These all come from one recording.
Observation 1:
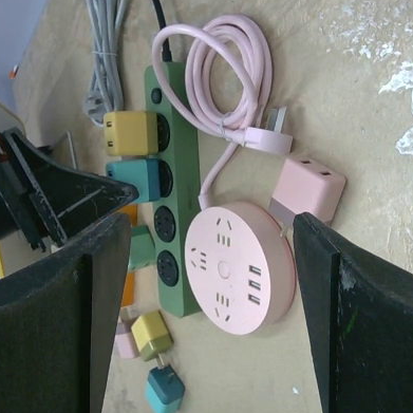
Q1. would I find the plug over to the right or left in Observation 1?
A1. right

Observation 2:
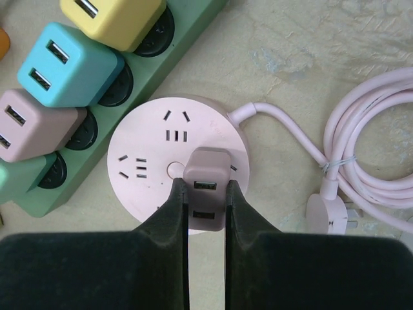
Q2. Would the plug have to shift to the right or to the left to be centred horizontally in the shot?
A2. right

